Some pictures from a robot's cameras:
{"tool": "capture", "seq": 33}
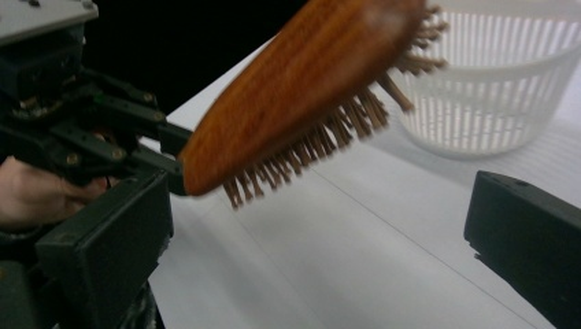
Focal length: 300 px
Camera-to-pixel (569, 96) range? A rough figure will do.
Pixel (569, 96) sits 26 cm from the camera.

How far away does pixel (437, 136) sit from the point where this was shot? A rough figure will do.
Pixel (437, 136) lies at roughly 25 cm from the camera.

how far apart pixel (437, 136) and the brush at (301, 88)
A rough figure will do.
The segment joining pixel (437, 136) and the brush at (301, 88) has a length of 21 cm.

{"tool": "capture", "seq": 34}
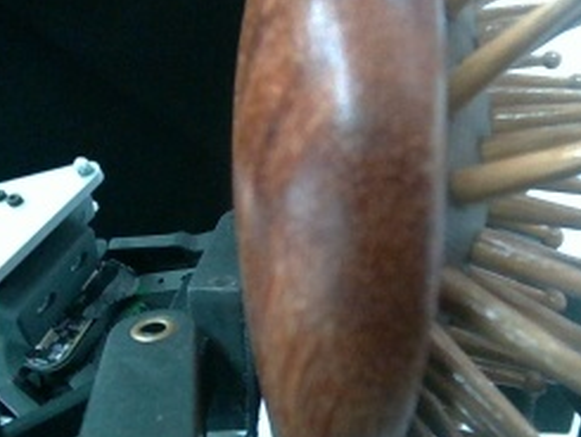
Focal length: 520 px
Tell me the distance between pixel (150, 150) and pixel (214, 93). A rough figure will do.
Pixel (214, 93) lies at a distance from pixel (150, 150) of about 20 cm.

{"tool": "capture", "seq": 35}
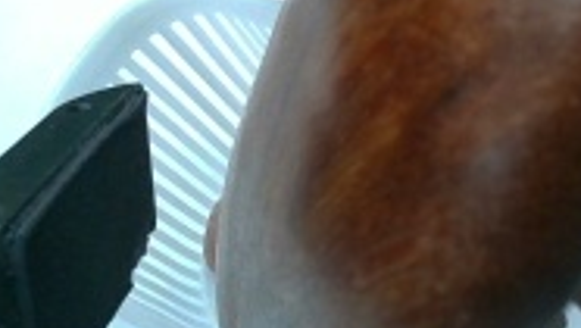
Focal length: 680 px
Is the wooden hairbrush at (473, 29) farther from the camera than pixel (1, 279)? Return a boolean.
false

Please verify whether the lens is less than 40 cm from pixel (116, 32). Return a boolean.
true

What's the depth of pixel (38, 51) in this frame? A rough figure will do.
The depth of pixel (38, 51) is 39 cm.

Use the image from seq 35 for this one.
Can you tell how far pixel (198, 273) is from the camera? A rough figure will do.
Pixel (198, 273) is at a depth of 24 cm.

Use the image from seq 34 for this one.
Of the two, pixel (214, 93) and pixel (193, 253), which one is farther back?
As for pixel (214, 93) and pixel (193, 253), the farther away is pixel (214, 93).

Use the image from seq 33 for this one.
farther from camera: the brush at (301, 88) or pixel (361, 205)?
Between the brush at (301, 88) and pixel (361, 205), the more distant from the lens is pixel (361, 205).

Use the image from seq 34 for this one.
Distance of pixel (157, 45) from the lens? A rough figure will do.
The distance from the camera to pixel (157, 45) is 112 cm.

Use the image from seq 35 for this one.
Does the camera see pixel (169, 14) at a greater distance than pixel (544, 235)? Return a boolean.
true

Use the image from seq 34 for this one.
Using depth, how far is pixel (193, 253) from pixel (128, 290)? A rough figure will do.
The segment joining pixel (193, 253) and pixel (128, 290) has a length of 3 cm.

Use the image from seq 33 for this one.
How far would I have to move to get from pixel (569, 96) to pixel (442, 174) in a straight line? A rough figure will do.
The straight-line distance between pixel (569, 96) and pixel (442, 174) is 13 cm.

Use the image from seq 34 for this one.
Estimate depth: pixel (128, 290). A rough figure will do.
The range from the camera to pixel (128, 290) is 22 cm.

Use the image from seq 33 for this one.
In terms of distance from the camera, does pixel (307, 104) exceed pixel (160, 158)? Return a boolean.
false

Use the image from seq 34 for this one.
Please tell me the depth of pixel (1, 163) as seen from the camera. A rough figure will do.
In camera coordinates, pixel (1, 163) has a depth of 106 cm.

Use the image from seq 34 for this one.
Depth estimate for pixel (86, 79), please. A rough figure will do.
From the lens, pixel (86, 79) is about 109 cm away.

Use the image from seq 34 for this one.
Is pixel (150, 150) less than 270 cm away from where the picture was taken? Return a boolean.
true

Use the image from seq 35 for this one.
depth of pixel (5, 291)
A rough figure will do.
Pixel (5, 291) lies at roughly 7 cm from the camera.

